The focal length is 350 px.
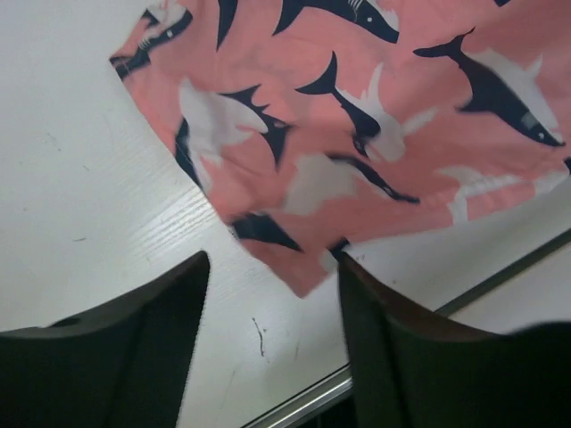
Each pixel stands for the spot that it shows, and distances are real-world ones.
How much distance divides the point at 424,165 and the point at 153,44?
258 mm

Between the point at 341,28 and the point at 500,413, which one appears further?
the point at 341,28

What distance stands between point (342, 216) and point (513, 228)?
15.7cm

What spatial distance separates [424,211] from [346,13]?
0.600 ft

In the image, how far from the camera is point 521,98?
0.981ft

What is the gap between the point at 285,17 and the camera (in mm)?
293

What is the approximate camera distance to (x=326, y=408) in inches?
13.53

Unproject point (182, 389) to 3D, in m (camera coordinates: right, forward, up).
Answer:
(-0.033, 0.112, -0.056)

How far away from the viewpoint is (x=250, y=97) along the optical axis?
11.93 inches

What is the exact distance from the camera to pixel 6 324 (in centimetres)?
33.8

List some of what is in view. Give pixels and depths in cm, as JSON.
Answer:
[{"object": "shorts", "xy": [357, 134], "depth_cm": 30.7}]

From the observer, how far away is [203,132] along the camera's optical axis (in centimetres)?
30.8

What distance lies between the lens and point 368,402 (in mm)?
89

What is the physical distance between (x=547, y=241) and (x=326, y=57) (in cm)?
26.0

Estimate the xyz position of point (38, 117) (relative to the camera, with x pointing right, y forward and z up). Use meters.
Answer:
(-0.219, 0.308, 0.089)

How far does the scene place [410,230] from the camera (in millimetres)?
318

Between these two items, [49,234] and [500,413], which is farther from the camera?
[49,234]
